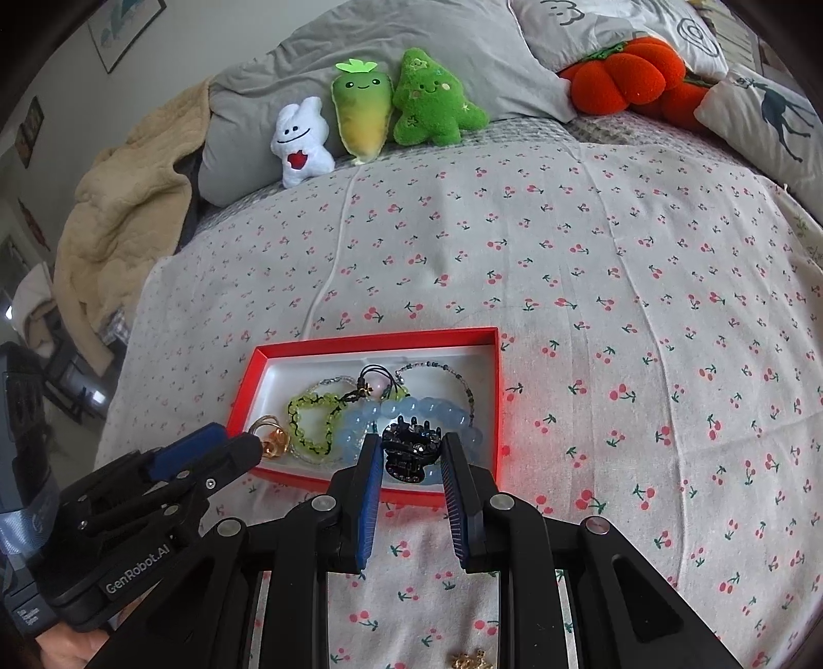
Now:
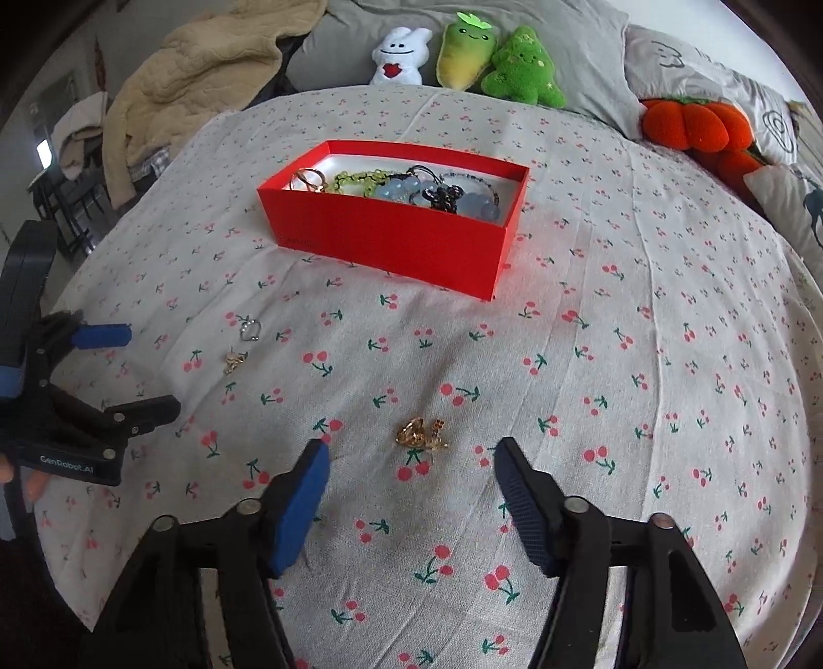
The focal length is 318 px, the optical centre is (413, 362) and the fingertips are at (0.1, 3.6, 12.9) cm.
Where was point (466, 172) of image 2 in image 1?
[424, 356]
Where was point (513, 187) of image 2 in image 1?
[485, 360]
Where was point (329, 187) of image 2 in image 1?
[288, 432]
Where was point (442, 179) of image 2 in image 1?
[401, 382]
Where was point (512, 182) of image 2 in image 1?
[482, 351]
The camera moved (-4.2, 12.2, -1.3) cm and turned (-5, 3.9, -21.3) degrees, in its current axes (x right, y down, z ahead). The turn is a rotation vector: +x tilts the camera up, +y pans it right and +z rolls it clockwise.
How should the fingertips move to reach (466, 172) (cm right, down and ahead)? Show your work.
Match in image 1: (424, 356)
Lens distortion: too large to triangulate
Depth ~ 20.5 cm
Right of the camera ~ 4.0 cm
Down from the camera ~ -14.3 cm
Offset = (right, down, depth) - fingertips = (4.0, -14.3, 20.5) - (0.1, 3.6, 12.9) = (3.9, -17.9, 7.6) cm
If I closed now, would that point be between the fingertips? no
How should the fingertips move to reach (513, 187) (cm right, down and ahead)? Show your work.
Match in image 1: (485, 360)
Lens distortion: too large to triangulate
Depth ~ 19.2 cm
Right of the camera ~ 7.1 cm
Down from the camera ~ -12.4 cm
Offset = (right, down, depth) - fingertips = (7.1, -12.4, 19.2) - (0.1, 3.6, 12.9) = (7.0, -16.0, 6.3) cm
If I closed now, would that point be between the fingertips? no
